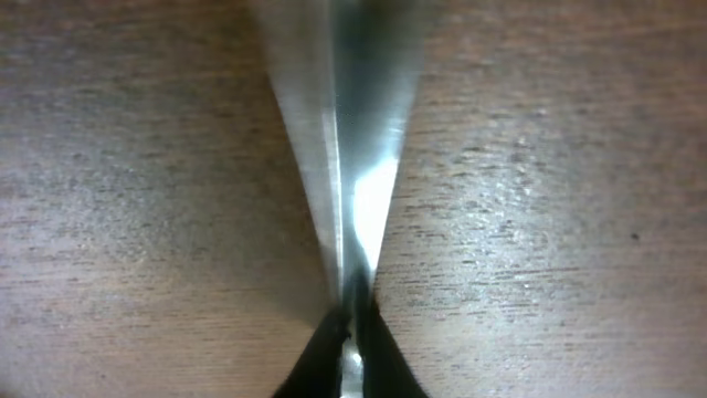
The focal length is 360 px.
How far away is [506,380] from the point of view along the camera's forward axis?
11.7 centimetres

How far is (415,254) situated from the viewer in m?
0.080

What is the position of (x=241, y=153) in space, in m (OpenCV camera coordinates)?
(-0.020, -0.008, 0.064)

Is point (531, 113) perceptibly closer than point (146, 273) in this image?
Yes

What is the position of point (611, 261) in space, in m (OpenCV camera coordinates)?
(0.059, 0.015, 0.081)

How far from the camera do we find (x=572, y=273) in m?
0.083

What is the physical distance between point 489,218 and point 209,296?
70mm

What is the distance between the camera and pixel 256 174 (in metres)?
0.067

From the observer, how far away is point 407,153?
0.063 metres

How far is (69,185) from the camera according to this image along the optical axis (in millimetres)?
69

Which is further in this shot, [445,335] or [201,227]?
[445,335]

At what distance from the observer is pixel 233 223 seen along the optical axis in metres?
0.075

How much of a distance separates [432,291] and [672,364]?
0.280 ft

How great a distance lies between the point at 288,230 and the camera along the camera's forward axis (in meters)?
0.076

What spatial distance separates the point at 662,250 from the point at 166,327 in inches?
4.93

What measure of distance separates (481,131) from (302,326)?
0.070m

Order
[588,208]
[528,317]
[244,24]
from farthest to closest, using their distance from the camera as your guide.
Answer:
[528,317]
[588,208]
[244,24]
